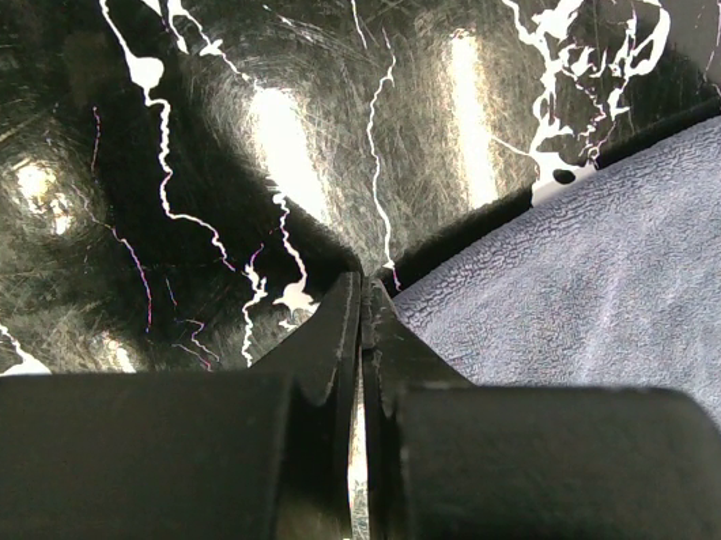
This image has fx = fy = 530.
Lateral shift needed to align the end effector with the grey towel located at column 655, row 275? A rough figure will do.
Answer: 10 centimeters right
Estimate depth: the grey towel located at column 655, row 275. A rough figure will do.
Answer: ~19 centimeters
